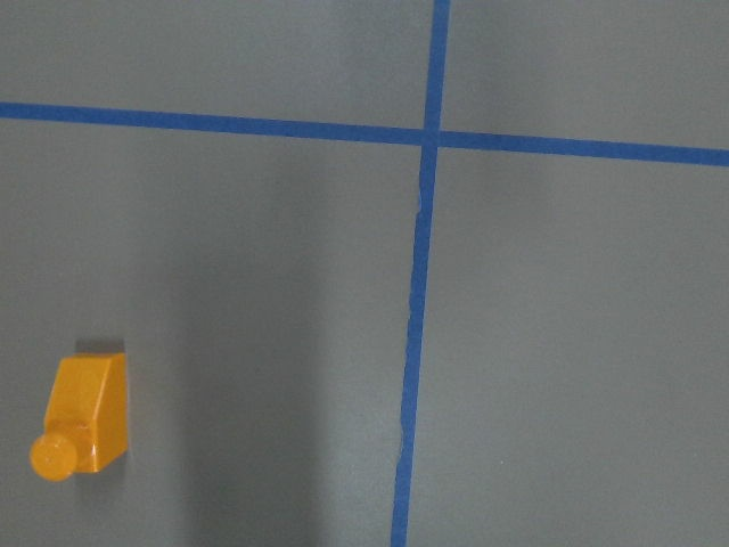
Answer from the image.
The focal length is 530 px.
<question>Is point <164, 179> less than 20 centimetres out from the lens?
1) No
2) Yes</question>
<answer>1) No</answer>
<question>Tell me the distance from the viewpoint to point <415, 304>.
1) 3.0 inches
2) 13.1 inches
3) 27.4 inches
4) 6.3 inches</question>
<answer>2) 13.1 inches</answer>
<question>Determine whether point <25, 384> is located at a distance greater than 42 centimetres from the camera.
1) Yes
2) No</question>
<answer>2) No</answer>
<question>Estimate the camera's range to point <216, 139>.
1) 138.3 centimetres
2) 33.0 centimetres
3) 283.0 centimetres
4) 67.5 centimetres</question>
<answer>2) 33.0 centimetres</answer>
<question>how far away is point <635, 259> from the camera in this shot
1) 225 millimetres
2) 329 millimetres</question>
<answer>2) 329 millimetres</answer>
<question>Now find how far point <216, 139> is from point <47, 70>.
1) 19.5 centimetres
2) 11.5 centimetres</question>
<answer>2) 11.5 centimetres</answer>
